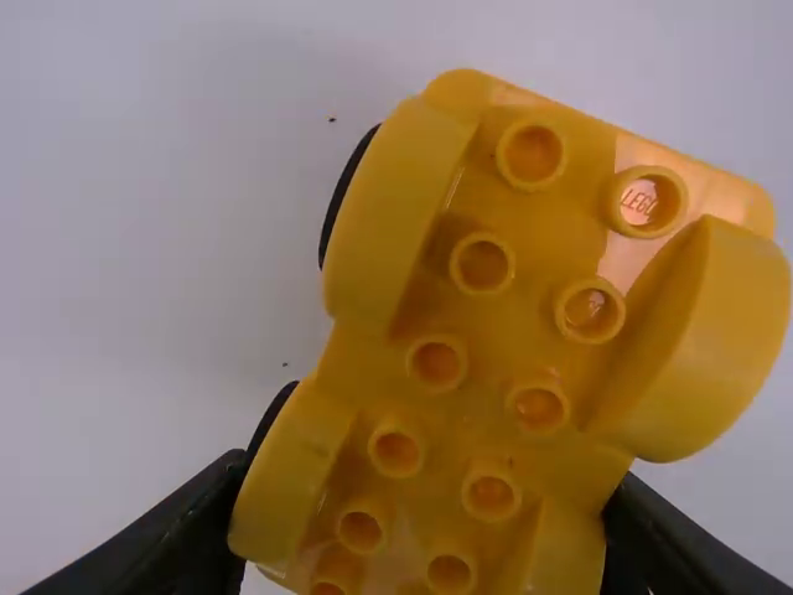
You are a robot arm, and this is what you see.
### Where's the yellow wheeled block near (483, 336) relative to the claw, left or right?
Right.

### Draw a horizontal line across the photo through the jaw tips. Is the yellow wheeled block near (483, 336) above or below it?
Above.

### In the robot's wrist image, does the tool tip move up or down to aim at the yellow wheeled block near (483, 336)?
Up.

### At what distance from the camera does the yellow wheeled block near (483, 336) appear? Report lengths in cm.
7.0 centimetres.

